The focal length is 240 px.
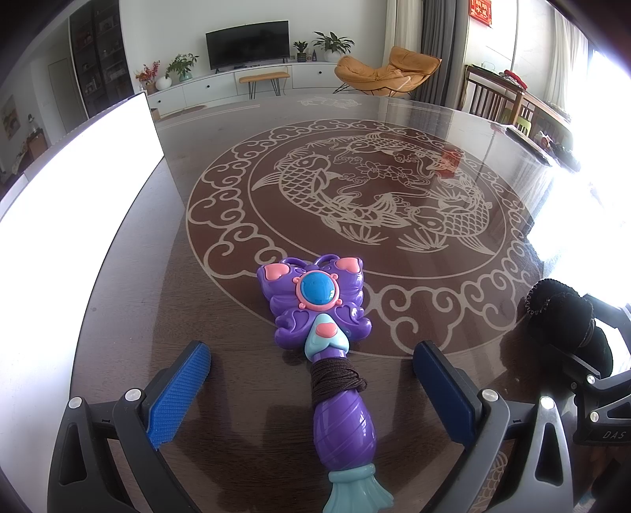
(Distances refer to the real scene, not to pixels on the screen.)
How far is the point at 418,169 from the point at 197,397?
27.1 centimetres

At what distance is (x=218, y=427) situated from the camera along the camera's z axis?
9.4cm

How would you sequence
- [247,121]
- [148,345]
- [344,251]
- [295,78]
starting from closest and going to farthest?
1. [148,345]
2. [344,251]
3. [247,121]
4. [295,78]

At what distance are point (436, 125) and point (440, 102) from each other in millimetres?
2312

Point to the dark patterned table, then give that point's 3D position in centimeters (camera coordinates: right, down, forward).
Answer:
(394, 130), at (12.2, -20.5, 29.0)

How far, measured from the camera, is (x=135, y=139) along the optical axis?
19.0 centimetres

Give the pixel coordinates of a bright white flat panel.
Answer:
(79, 166)

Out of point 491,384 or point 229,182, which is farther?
point 229,182

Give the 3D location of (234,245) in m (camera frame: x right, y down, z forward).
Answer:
(-0.051, -0.019, 0.160)

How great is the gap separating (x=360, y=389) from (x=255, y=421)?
2.07 inches

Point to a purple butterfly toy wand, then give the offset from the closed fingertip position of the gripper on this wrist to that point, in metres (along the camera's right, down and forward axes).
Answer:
(316, 304), offset (0.003, -0.021, -0.022)

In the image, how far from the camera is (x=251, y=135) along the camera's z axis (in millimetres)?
274

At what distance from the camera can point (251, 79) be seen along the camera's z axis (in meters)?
1.728

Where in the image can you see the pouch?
(560,320)

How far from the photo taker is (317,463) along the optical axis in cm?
8.5

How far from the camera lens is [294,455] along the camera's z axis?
3.45 inches

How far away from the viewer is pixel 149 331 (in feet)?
0.401

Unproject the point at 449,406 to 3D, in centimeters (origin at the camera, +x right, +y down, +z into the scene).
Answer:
(5.1, 4.9, 6.9)

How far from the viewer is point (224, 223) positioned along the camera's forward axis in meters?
0.174

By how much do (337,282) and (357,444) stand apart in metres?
0.074

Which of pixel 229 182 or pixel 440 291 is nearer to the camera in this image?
pixel 440 291
